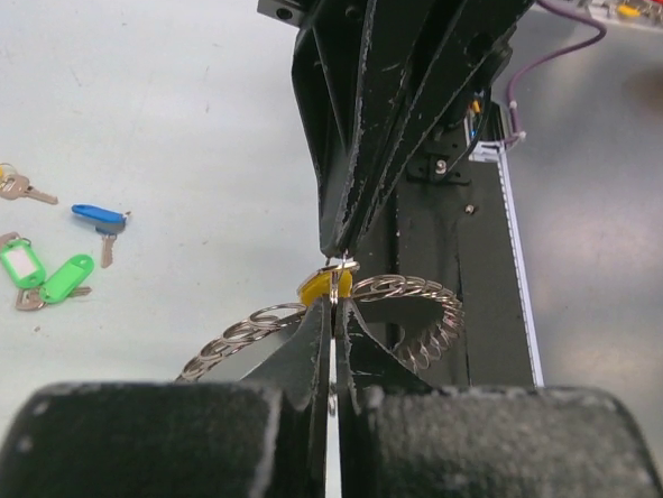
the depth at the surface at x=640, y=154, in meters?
About 0.536 m from the camera.
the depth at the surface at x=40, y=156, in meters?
About 0.420 m from the camera.
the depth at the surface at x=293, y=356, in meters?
About 0.095 m from the camera.
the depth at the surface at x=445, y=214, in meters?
About 0.450 m from the camera.
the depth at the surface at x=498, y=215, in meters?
About 0.458 m from the camera.
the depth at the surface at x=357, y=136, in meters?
About 0.136 m from the camera.
